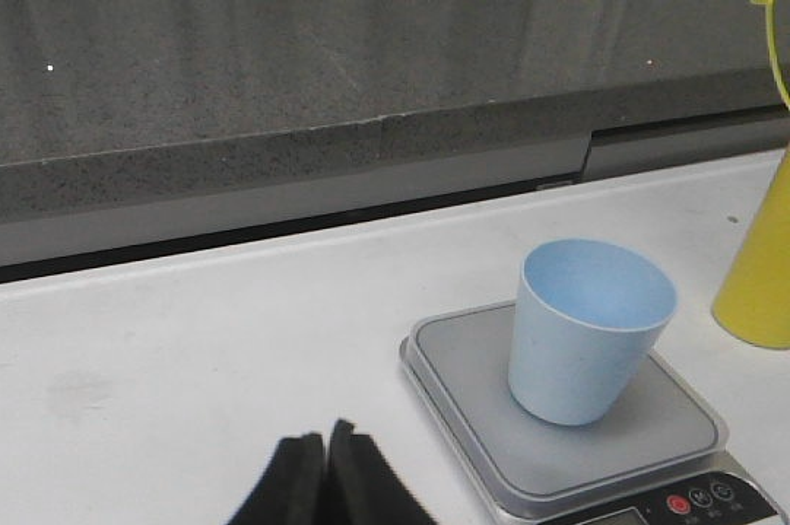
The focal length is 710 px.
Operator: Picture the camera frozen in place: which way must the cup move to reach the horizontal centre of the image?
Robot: Left
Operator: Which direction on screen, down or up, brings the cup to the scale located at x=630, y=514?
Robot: Down
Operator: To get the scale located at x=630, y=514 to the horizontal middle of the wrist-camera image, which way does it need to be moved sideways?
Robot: Left
